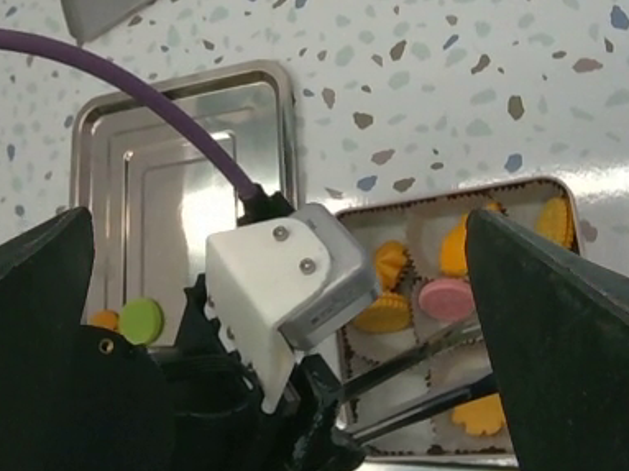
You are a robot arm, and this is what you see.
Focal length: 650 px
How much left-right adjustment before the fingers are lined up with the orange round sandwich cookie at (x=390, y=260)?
Right 8.3 centimetres.

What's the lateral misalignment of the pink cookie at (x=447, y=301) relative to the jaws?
Right 12.1 centimetres.

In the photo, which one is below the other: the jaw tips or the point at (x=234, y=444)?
The point at (x=234, y=444).

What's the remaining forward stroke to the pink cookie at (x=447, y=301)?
13.4 centimetres.

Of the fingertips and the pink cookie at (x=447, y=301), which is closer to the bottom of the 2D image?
The pink cookie at (x=447, y=301).

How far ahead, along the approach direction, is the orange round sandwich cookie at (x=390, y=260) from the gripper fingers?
17.1 centimetres.

